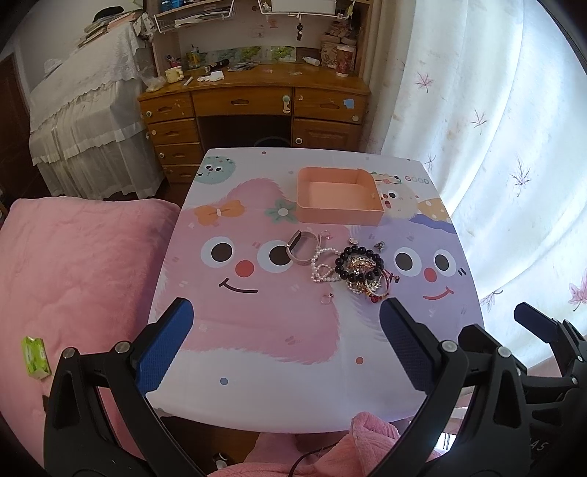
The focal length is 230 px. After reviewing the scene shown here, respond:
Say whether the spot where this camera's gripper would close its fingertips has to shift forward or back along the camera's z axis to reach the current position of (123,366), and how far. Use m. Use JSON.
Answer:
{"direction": "back", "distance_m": 0.077}

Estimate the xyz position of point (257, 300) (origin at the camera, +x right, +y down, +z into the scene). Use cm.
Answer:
(-5.2, 11.9, 36.8)

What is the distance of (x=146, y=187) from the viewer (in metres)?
1.29

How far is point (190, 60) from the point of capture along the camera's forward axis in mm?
1075

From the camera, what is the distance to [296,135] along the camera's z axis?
41.89 inches

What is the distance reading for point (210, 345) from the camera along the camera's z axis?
1.044 feet

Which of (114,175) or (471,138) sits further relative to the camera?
(114,175)

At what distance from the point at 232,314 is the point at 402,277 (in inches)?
12.72

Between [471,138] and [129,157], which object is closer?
[471,138]

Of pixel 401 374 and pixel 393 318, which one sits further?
pixel 401 374

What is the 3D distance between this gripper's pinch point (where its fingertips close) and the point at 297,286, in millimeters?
262

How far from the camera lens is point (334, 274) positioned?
0.40m

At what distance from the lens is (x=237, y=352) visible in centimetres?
31.4

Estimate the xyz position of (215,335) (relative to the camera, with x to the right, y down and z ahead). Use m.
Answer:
(-0.118, 0.172, 0.328)

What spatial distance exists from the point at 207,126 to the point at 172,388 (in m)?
1.23

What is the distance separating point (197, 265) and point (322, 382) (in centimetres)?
30.3

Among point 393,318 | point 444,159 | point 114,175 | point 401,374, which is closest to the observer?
point 393,318

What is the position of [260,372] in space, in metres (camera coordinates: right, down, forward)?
(-0.042, 0.218, 0.297)

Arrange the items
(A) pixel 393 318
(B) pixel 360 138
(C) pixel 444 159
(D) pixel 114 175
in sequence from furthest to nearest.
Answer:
(D) pixel 114 175 > (B) pixel 360 138 > (C) pixel 444 159 > (A) pixel 393 318

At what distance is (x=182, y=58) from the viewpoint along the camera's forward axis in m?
1.05

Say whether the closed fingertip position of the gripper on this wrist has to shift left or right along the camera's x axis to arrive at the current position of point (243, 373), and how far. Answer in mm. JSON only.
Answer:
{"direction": "left", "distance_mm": 68}

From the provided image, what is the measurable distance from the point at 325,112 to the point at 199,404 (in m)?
1.12

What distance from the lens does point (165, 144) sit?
1133mm

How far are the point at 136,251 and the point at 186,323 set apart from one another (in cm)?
63.6

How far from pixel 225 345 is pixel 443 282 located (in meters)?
0.44

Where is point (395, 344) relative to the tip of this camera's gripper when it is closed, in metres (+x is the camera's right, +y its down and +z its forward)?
(0.053, 0.021, -0.040)

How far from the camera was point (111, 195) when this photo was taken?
1.33 meters
